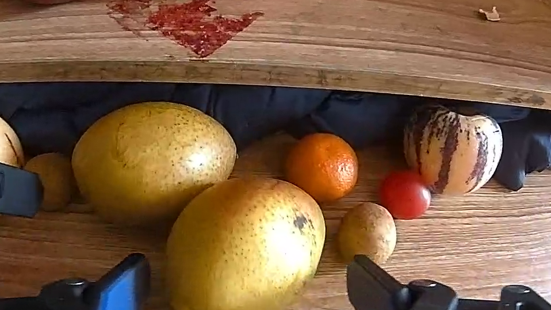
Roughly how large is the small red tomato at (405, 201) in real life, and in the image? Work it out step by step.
True size ≈ 2.3 cm
Opposite edges: (405, 170), (405, 219)
Size in the image = 219 - 170 = 49 px
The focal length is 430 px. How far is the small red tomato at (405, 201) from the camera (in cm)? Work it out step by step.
Depth = focal length * true size / size in the image = 430 * 2.3 / 49 = 20.2 cm
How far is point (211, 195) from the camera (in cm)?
14.8
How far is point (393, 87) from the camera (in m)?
0.173
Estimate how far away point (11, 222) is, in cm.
18.2
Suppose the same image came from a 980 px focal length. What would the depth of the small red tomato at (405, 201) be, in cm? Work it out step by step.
Depth = focal length * true size / size in the image = 980 * 2.3 / 49 = 46.0 cm
